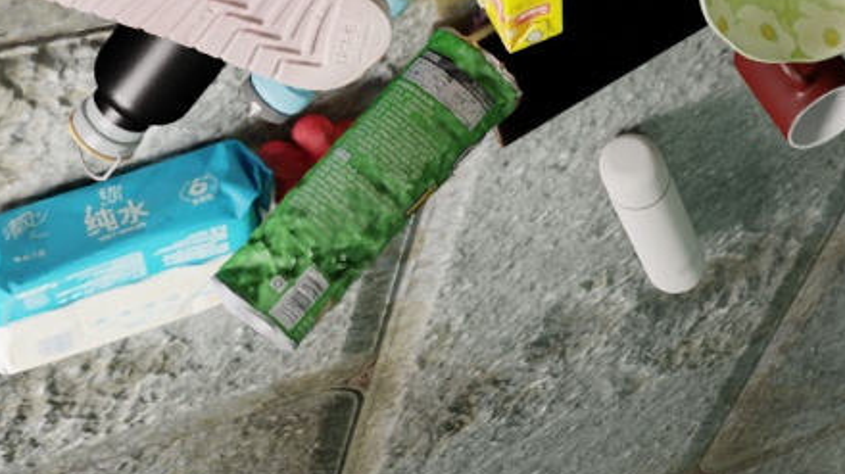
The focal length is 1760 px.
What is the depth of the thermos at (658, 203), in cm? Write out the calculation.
Edge pixels: (617, 136), (688, 291)
Actual span across the view ≈ 14.1 cm
Apparent span = √((688 - 617)² + (291 - 136)²) = 170 px
Depth = focal length · actual span / apparent span = 1760 · 14.1 / 170 = 146.0 cm
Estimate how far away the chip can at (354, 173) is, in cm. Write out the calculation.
Edge pixels: (488, 53), (245, 322)
Actual span across the view ≈ 22.9 cm
Apparent span = √((488 - 245)² + (322 - 53)²) = 363 px
Depth = focal length · actual span / apparent span = 1760 · 22.9 / 363 = 111.0 cm
